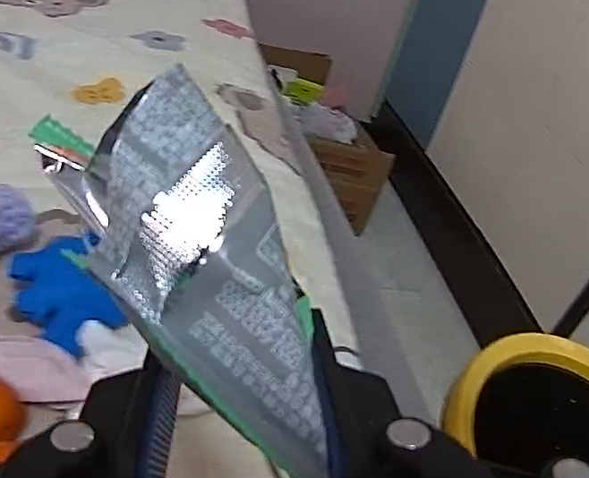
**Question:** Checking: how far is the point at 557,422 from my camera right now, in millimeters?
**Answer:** 505 millimeters

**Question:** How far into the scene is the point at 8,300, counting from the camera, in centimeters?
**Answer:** 30.8 centimeters

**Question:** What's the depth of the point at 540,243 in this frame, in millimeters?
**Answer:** 1132 millimeters

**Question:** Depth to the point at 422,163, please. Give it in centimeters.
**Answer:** 163.4 centimeters

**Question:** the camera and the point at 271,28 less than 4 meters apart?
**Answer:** yes

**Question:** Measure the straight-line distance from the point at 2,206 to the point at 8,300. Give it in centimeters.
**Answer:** 6.0 centimeters

